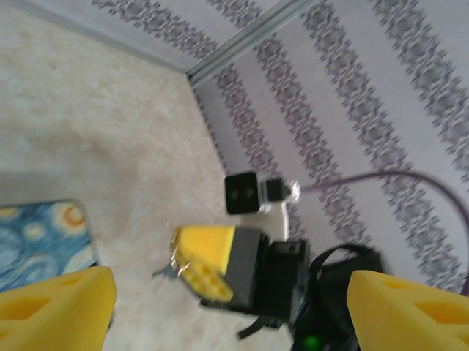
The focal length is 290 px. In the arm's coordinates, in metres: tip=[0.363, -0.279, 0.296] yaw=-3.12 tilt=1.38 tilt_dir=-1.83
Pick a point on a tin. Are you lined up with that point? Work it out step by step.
Tin: at (37, 241)
Where the gripper would land if lowered vertically: left of the picture
Offset right in the picture ≈ 0.000 m
Offset up in the picture ≈ 0.087 m
Picture right, in the arm's axes = (cos(yaw), sin(yaw)) = (cos(-3.12), sin(-3.12)) = (-1.000, -0.022)
Picture up, in the arm's axes = (-sin(yaw), cos(yaw)) = (0.022, -1.000)
Move = offset right × picture right + offset up × picture up = 0.000 × (-1.000, -0.022) + 0.087 × (0.022, -1.000) = (0.002, -0.087) m
Goal = tip + move = (0.363, -0.279) + (0.002, -0.087) = (0.365, -0.366) m
Distance to move = √(0.002² + (-0.087)²) = 0.087 m
Lined up (within 0.02 m)? 0.087 ≥ 0.02, so no
